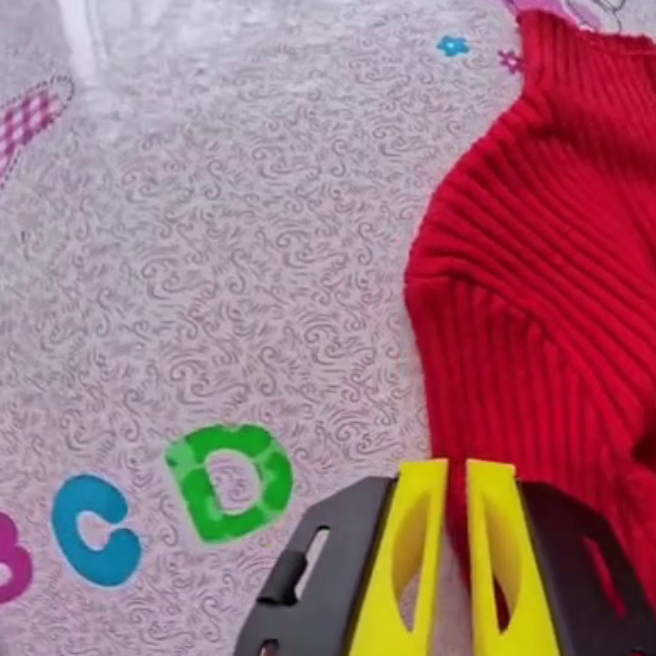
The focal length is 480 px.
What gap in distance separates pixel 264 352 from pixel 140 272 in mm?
65

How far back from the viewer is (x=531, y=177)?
0.21m

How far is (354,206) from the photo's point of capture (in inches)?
8.58

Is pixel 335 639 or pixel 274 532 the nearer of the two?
pixel 335 639

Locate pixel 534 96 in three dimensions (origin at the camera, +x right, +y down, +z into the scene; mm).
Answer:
(96, -125, 224)

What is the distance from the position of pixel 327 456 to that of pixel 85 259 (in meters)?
0.14

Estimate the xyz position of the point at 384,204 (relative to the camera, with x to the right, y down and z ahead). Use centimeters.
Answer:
(2.4, -5.6, 21.9)

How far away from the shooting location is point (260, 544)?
0.596ft

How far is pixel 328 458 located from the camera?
0.19 m

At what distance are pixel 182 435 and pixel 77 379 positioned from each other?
55 mm

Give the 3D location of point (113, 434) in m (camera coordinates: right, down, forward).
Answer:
(-0.092, 0.039, 0.192)

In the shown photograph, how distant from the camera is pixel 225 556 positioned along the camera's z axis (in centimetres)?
18.1

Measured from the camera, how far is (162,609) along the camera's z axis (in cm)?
17.7

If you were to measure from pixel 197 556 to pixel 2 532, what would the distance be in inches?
3.96

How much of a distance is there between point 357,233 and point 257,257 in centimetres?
4.4

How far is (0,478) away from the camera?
191 mm

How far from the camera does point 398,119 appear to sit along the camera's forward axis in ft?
0.75

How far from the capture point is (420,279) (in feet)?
0.65

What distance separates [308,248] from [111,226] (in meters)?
0.09

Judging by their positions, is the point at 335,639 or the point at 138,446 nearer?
the point at 335,639
